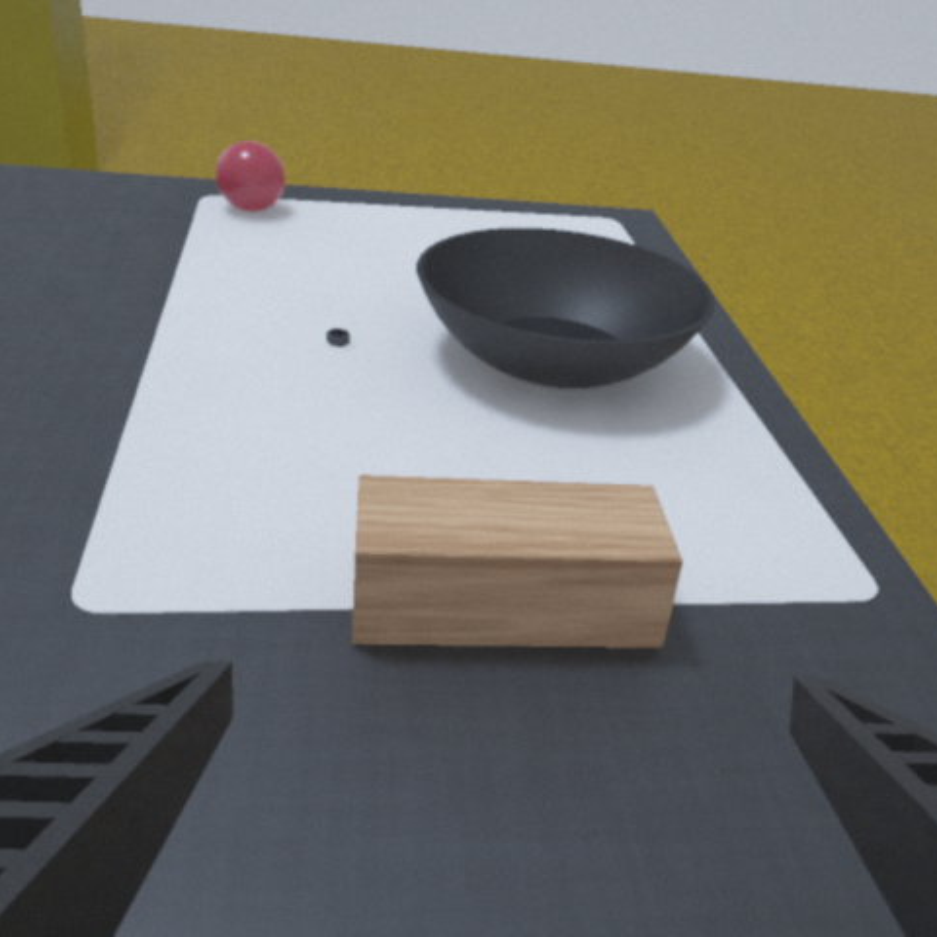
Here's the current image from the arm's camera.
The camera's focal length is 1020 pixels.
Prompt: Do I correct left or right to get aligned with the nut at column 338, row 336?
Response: left

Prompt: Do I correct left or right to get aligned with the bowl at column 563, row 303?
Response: right

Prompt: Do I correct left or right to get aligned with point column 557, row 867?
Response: right

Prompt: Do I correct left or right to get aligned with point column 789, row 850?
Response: right

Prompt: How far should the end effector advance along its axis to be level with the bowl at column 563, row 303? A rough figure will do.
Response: about 36cm

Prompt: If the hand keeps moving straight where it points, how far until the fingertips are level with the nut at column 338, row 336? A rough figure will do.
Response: about 31cm

